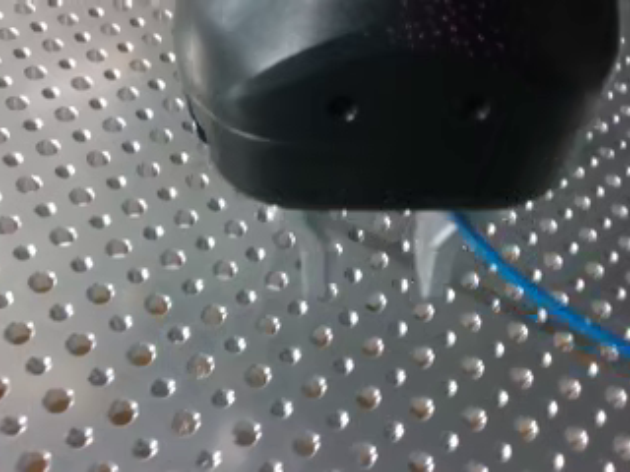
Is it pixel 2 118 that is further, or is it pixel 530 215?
pixel 530 215

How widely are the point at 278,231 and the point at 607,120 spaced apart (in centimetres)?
20.7

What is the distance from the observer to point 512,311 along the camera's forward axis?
245 millimetres

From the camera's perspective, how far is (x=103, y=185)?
0.794 ft

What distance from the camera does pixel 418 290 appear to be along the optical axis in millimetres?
242

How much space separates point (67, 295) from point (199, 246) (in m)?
0.05

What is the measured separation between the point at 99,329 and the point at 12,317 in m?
0.03

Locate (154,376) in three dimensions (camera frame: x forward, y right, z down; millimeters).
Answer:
(201, -54, 47)

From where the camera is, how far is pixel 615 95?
347mm

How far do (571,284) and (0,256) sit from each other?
8.99 inches

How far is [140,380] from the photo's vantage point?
200 mm

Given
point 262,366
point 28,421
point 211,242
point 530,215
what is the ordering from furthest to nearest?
1. point 530,215
2. point 211,242
3. point 262,366
4. point 28,421

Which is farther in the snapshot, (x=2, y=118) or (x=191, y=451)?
(x=2, y=118)

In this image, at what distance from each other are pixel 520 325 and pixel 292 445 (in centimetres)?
10.7

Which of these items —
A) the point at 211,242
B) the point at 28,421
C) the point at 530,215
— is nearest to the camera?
the point at 28,421

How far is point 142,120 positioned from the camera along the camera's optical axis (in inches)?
10.46

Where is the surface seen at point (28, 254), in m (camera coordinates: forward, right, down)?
(0.222, -0.104, 0.007)

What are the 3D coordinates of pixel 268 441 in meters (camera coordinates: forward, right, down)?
(0.196, -0.015, 0.068)

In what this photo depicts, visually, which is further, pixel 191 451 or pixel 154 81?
pixel 154 81

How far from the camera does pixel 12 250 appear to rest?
0.716ft

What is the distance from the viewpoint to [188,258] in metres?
0.23

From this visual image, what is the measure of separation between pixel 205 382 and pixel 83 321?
1.86 inches

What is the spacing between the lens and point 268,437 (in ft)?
0.65
